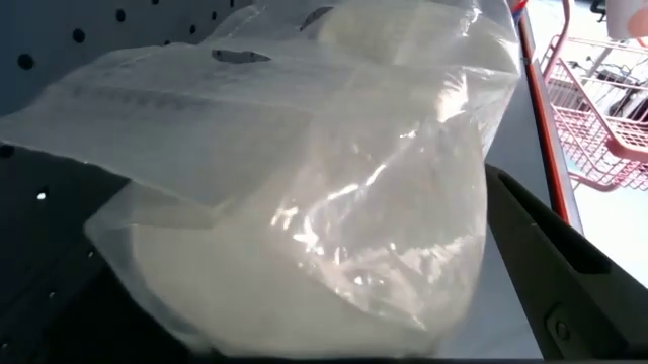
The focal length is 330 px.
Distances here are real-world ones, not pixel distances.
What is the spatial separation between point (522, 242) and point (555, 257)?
13 mm

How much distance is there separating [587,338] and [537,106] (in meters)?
0.358

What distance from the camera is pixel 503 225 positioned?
0.105m

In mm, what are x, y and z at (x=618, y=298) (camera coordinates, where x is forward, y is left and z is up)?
(72, -64, -23)

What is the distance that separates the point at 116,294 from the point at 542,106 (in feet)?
1.365

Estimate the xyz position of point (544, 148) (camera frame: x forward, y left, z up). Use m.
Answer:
(0.316, -0.210, 0.040)

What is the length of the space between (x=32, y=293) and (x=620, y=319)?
23.8 cm

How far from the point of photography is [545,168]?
0.984 ft

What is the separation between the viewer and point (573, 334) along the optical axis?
0.255 ft

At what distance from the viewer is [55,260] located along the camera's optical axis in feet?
0.591

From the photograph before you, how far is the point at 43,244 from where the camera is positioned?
0.562 ft

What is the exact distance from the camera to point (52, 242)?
0.577ft

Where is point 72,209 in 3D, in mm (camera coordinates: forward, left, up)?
(180, 134, -11)

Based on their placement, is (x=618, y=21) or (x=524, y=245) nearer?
(x=524, y=245)

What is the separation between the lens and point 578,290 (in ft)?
0.248

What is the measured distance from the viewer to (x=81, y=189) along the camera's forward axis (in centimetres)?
18.1

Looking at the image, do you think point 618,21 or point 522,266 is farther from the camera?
point 618,21

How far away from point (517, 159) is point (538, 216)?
0.802ft

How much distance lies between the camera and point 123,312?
7.0 cm
